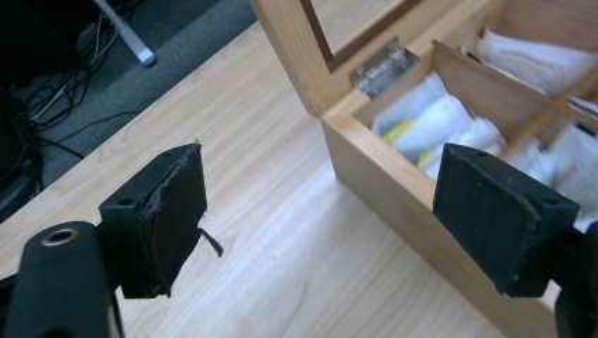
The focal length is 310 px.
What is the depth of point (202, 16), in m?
1.536
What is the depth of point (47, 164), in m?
1.275
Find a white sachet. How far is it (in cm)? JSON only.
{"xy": [444, 119], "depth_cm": 17.9}
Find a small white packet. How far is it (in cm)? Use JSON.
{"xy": [405, 109], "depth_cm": 18.6}
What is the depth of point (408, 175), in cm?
14.1
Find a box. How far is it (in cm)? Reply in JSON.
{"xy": [432, 26], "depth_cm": 18.1}
